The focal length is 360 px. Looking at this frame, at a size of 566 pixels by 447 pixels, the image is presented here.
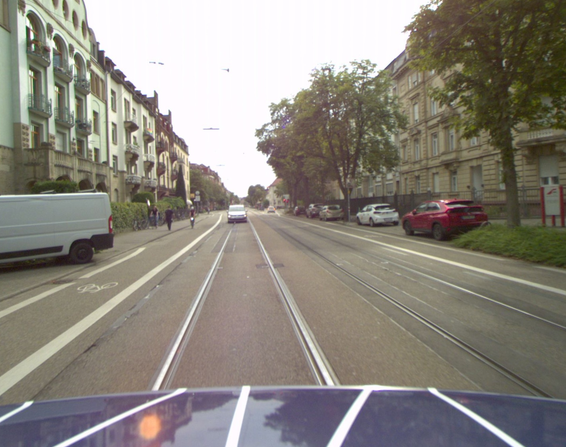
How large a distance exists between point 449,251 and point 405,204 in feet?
55.5

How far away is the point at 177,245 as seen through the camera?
1625 cm

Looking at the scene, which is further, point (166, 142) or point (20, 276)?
point (166, 142)

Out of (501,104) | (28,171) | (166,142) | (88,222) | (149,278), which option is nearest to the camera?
(149,278)

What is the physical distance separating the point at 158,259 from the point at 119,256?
2.08 m

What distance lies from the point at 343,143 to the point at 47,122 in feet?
69.7

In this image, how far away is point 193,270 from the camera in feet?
31.6

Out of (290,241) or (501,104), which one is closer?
(501,104)

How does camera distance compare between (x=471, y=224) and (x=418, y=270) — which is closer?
(x=418, y=270)

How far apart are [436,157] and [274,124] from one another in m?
20.0

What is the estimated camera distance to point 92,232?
10.7 m

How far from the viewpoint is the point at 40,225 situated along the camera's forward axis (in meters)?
9.70

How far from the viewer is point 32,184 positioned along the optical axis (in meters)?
20.6

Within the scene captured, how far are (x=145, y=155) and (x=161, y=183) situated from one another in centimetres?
1115

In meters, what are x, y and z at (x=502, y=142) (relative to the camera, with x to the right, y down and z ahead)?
(7.10, -2.68, 12.63)

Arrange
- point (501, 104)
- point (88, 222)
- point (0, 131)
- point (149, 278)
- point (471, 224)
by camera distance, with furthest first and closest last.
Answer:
point (0, 131)
point (471, 224)
point (501, 104)
point (88, 222)
point (149, 278)

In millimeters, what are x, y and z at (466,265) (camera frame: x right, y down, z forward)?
(4781, 1101, 10276)

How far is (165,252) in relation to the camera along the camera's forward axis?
14009 mm

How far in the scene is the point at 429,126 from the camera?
3712 centimetres

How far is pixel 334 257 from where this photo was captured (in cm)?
1164

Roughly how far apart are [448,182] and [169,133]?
48.8m

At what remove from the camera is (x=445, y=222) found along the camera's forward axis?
1481cm

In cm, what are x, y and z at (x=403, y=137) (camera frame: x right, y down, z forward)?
(1346, -993, 4283)
